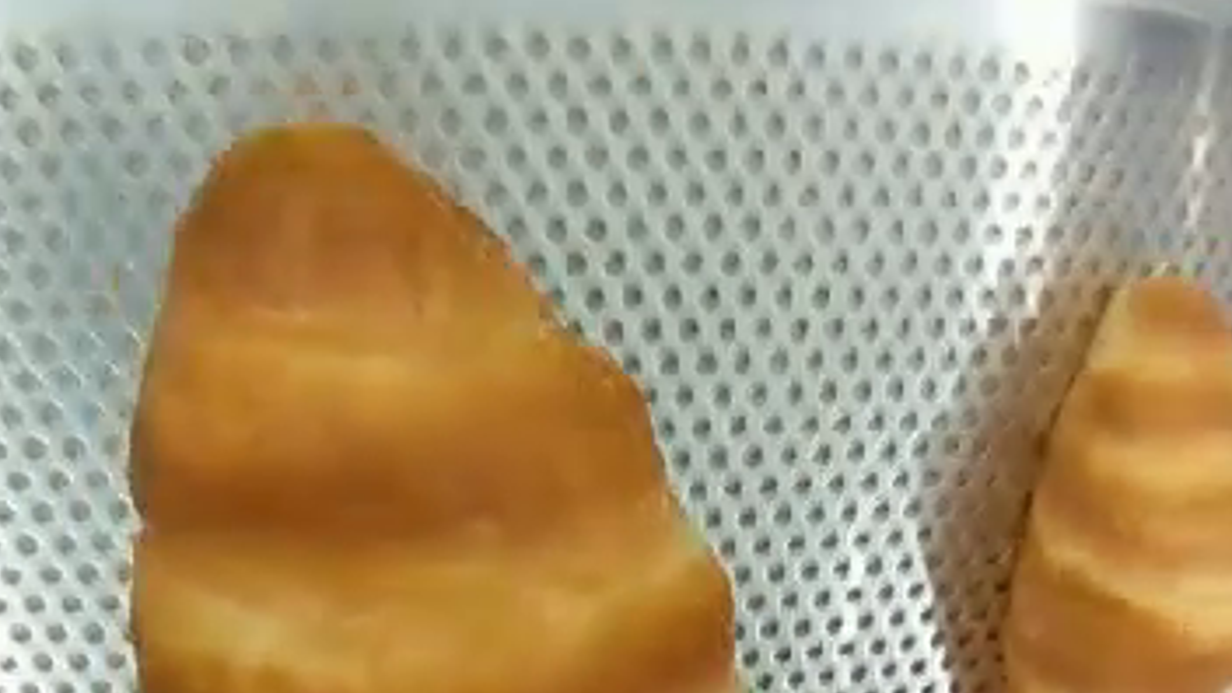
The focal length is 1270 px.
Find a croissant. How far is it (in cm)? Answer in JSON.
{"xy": [435, 617], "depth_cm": 9.2}
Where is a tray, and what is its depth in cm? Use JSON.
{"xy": [831, 162], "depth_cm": 24.8}
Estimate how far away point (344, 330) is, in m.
0.094
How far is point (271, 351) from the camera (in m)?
0.095
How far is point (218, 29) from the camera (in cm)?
22.4
